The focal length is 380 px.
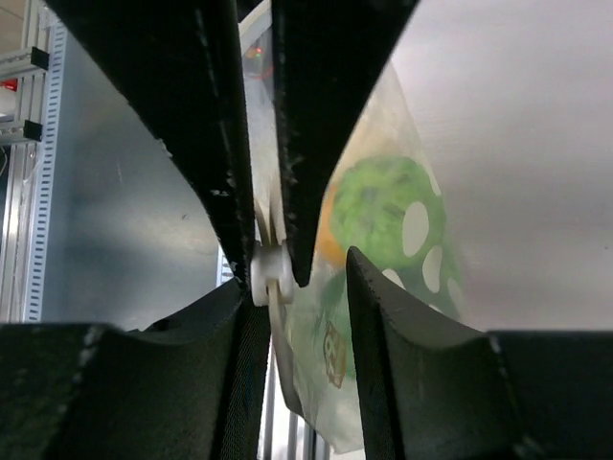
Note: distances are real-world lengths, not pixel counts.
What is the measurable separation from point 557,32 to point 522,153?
11.7 centimetres

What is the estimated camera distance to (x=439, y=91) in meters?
0.383

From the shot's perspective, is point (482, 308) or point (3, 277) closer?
point (482, 308)

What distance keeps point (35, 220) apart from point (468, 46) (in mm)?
679

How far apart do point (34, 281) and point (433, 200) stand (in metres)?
0.621

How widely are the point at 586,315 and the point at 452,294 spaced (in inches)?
4.34

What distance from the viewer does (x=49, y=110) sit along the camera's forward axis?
624mm

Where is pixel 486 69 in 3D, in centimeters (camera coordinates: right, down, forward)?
(17.3, -16.1, 36.7)

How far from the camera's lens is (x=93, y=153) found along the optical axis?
22.54 inches

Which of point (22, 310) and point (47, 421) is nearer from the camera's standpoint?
point (47, 421)

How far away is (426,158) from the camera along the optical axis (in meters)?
0.381

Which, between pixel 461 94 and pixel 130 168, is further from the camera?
pixel 130 168

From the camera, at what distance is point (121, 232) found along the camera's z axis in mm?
536

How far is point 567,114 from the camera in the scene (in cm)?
33.7

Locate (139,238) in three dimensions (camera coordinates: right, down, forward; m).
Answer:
(-0.239, 0.008, 0.521)

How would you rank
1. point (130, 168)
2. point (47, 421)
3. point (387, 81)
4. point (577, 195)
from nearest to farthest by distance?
point (47, 421)
point (577, 195)
point (387, 81)
point (130, 168)

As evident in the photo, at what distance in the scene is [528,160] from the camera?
0.347 meters

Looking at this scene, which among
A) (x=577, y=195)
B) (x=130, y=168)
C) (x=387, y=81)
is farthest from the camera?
(x=130, y=168)

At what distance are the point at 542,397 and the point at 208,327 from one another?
5.9cm

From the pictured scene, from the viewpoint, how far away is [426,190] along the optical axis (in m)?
0.368

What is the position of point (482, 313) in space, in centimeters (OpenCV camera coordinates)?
(16.2, 7.7, 35.2)

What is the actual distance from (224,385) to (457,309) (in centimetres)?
32.5

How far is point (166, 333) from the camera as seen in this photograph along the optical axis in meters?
0.070
